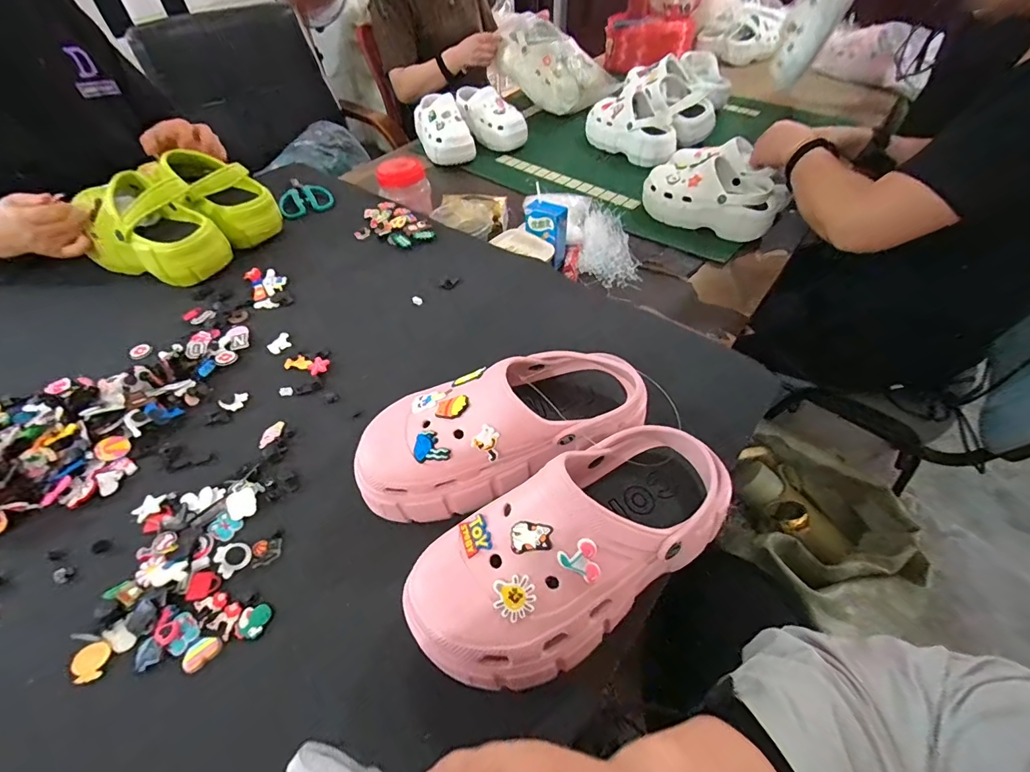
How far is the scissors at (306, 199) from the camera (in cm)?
79.2
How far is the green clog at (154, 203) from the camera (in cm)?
63.2
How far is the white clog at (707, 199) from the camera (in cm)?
86.4
